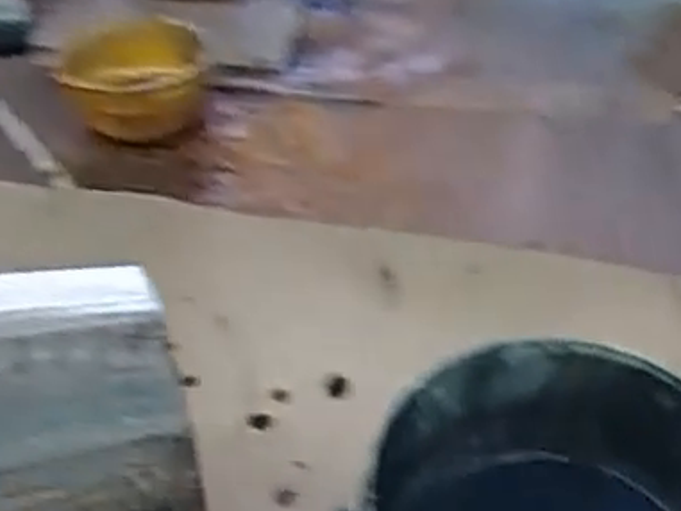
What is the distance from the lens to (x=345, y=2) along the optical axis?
1.122m

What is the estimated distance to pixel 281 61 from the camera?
1029mm

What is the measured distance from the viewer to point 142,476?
499mm

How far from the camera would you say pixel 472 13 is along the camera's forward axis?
1.095 m

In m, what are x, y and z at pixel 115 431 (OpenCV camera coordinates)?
(-0.091, 0.072, 0.501)

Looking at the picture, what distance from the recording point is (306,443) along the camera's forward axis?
74.4cm

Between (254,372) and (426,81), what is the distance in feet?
1.125

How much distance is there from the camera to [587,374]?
58.3cm

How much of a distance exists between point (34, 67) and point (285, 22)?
0.724ft

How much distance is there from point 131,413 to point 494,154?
22.08 inches

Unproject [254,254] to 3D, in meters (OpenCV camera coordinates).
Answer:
(-0.059, -0.001, 0.846)

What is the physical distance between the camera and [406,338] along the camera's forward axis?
31.17 inches

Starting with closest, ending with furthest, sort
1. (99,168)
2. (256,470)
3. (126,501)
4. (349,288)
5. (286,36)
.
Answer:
(126,501) < (256,470) < (349,288) < (99,168) < (286,36)

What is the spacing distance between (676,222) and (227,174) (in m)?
0.376

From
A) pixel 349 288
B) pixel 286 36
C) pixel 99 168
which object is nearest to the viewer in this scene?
pixel 349 288

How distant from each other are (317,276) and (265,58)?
0.915 ft

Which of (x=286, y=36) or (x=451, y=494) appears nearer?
(x=451, y=494)

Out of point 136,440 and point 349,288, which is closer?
point 136,440

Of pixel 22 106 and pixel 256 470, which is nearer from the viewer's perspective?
pixel 256 470

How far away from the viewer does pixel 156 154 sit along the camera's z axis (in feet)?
3.047

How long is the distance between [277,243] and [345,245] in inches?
1.90

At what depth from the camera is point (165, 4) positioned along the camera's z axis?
43.85 inches

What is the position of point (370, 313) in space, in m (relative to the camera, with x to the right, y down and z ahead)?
(0.021, 0.039, 0.809)
